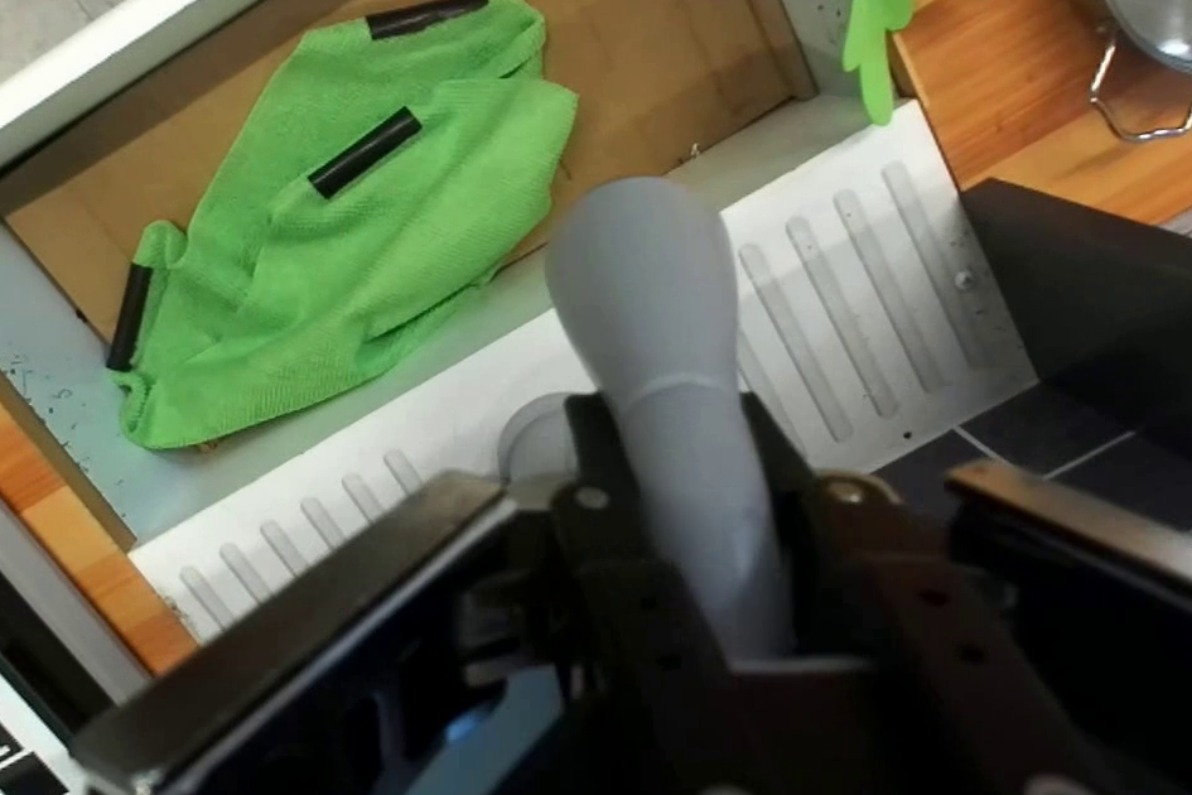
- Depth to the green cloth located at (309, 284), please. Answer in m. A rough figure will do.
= 0.37
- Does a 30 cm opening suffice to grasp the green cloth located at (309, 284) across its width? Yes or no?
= Yes
